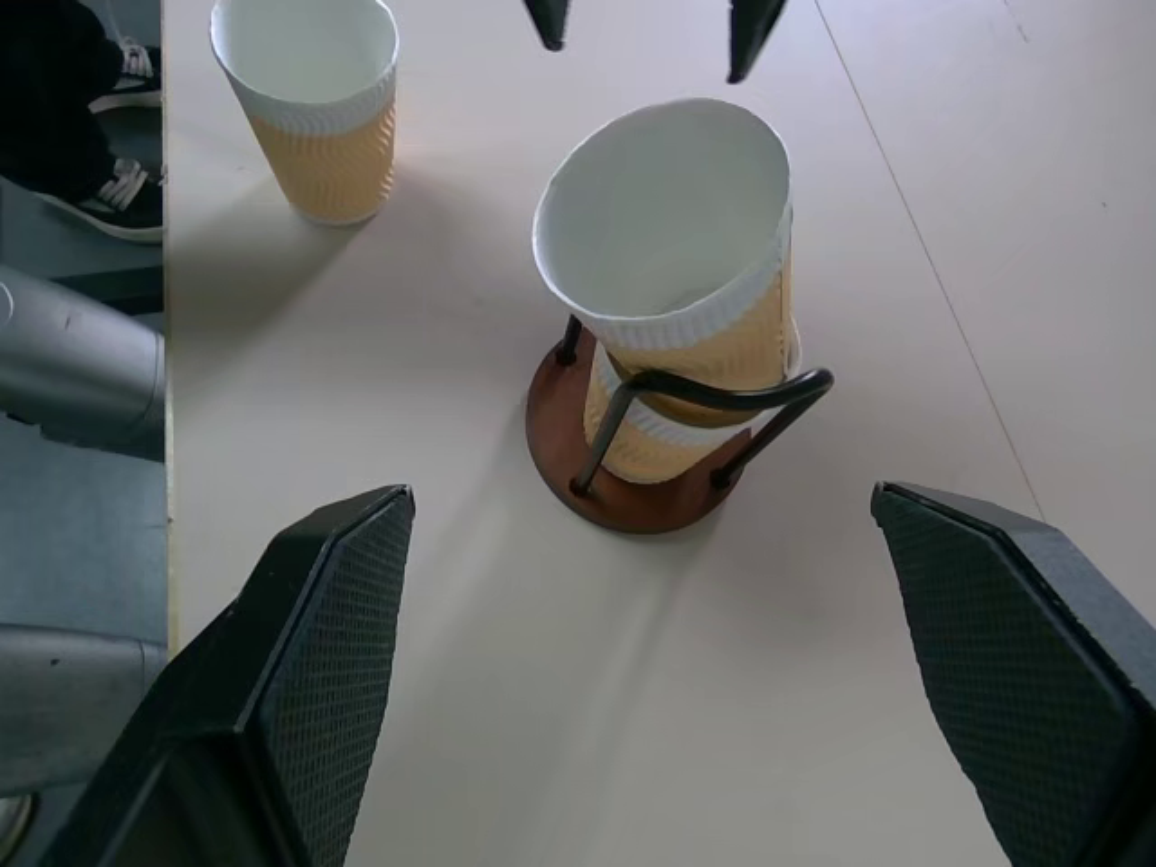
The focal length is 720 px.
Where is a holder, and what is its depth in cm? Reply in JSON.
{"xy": [624, 506], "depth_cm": 31.2}
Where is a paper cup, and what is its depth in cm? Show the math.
Pixel: (663, 215)
Endpoints: (661, 105), (661, 367)
Span in pixels = 367 - 105 = 262 px
Real span ≈ 7.9 cm
Depth = focal length · real span / span in pixels = 720 · 7.9 / 262 = 21.7 cm
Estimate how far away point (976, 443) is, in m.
0.371
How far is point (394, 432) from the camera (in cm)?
32.1
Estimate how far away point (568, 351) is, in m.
0.326
